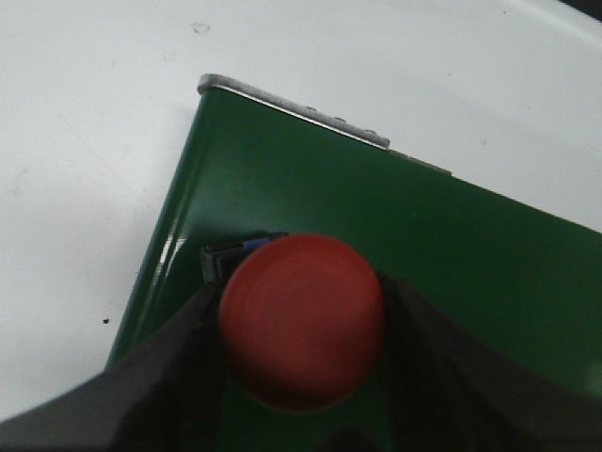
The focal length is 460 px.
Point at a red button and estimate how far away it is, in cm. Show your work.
Pixel: (302, 317)
Edge pixels: (301, 234), (301, 411)
Span in pixels = 411 - 234 = 177 px
Physical span ≈ 4.1 cm
Depth = focal length * physical span / span in pixels = 460 * 4.1 / 177 = 10.7 cm
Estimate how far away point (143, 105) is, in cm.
23.9
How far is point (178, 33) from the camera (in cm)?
24.8
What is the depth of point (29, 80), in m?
0.227
